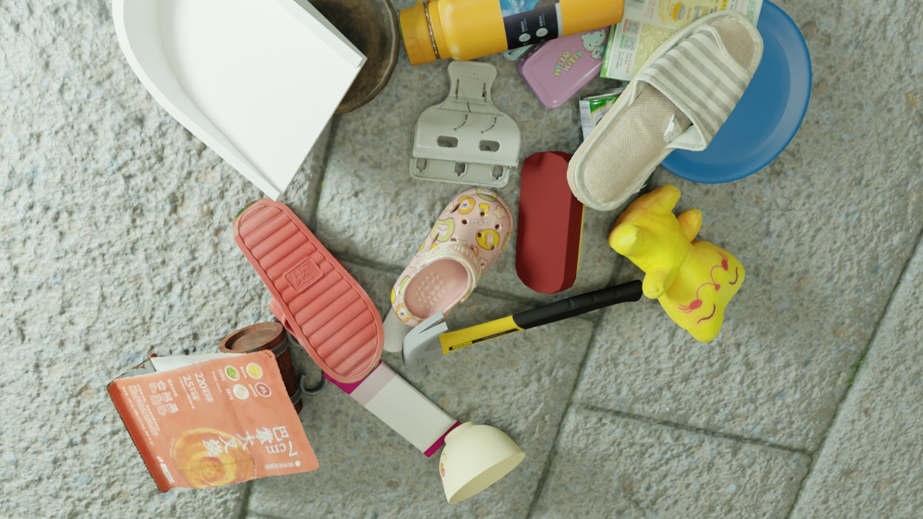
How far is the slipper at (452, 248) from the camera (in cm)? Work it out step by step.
Opposite edges: (498, 195), (405, 325)
Physical size across the view ~ 19.4 cm
Size in the image = sqrt((498 - 405)**2 + (325 - 195)**2) = 160 px
Focal length ~ 660 px
Distance = focal length * physical size / size in the image = 660 * 19.4 / 160 = 80.0 cm
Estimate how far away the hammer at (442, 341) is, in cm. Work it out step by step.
Opposite edges: (402, 355), (639, 280)
Physical size across the view ~ 31.7 cm
Size in the image = sqrt((639 - 402)**2 + (355 - 280)**2) = 249 px
Distance = focal length * physical size / size in the image = 660 * 31.7 / 249 = 84.0 cm
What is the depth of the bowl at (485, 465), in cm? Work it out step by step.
Opposite edges: (446, 499), (521, 449)
Physical size across the view ~ 12.1 cm
Size in the image = sqrt((521 - 446)**2 + (499 - 449)**2) = 90 px
Distance = focal length * physical size / size in the image = 660 * 12.1 / 90 = 88.7 cm
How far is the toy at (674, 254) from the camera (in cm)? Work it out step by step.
Opposite edges: (625, 209), (720, 331)
Physical size across the view ~ 19.4 cm
Size in the image = sqrt((720 - 625)**2 + (331 - 209)**2) = 155 px
Distance = focal length * physical size / size in the image = 660 * 19.4 / 155 = 82.6 cm
